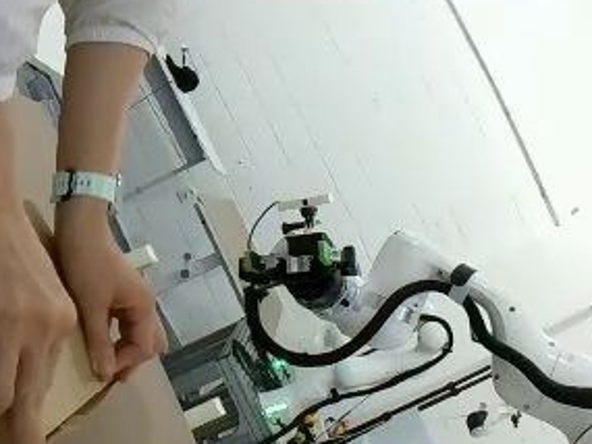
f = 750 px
| the surface at (572,125) distance from viewpoint | 4.27 m |
| range to the surface at (364,90) | 4.27 m |
| the surface at (545,289) or the surface at (414,413) in front | the surface at (414,413) |
| the surface at (495,216) distance to camera | 4.30 m |
| the surface at (217,144) depth value | 4.26 m |
| the surface at (516,216) camera depth | 4.30 m |
| range the surface at (572,125) to the surface at (414,413) | 2.24 m |
| distance between the surface at (495,216) and the surface at (545,289) | 0.53 m |
